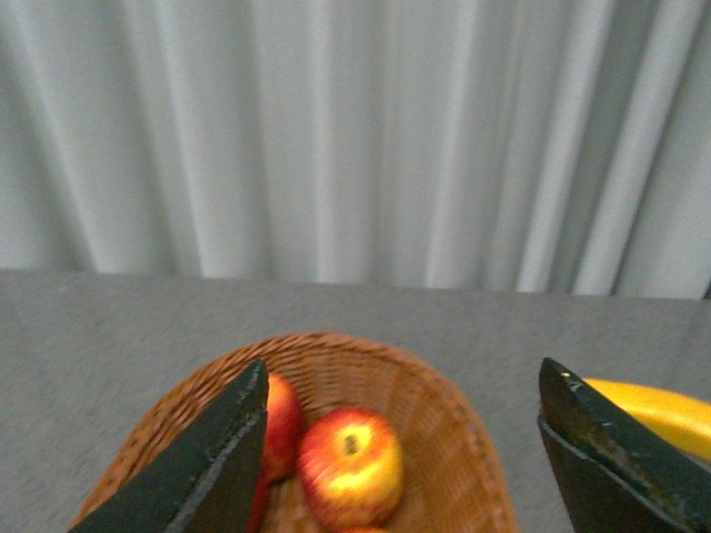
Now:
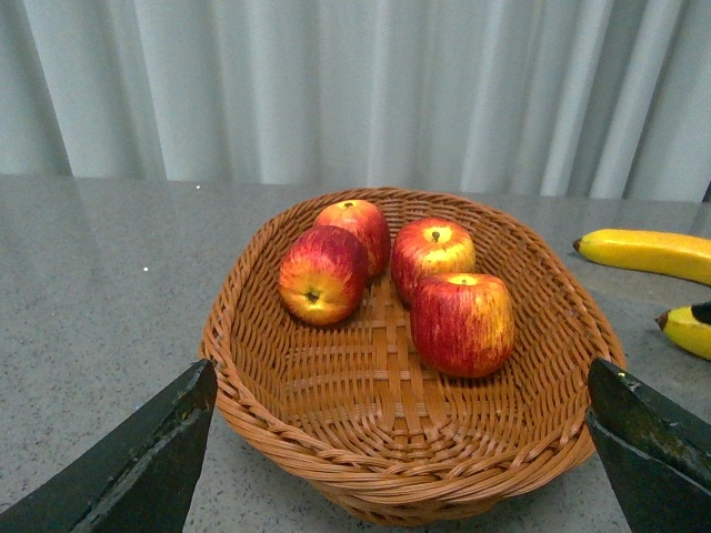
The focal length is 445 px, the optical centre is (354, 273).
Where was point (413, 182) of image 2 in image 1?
[374, 269]
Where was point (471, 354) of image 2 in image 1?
out of view
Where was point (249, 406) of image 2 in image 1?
out of view
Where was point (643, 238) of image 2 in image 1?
[629, 395]
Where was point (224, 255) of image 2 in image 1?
[126, 411]
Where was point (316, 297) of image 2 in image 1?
out of view
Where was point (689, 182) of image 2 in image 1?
[687, 279]
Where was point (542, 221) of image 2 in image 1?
[515, 337]
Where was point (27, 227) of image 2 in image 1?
out of view
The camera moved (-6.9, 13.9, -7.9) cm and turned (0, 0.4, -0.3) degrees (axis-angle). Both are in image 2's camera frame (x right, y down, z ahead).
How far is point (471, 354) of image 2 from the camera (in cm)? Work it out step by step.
Same point in image 1: out of view, so can't triangulate
Depth by eye ≈ 26.4 cm
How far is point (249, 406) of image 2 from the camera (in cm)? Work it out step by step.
Same point in image 1: out of view, so can't triangulate
Depth by eye ≈ 19.8 cm
